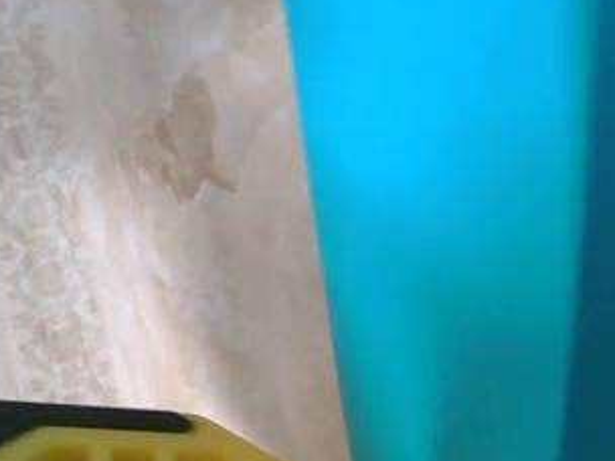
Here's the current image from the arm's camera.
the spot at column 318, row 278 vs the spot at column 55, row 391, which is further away The spot at column 55, row 391
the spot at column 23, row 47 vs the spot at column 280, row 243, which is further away The spot at column 23, row 47
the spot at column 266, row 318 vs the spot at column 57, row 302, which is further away The spot at column 57, row 302
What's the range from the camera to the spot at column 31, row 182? Approximately 0.363 m
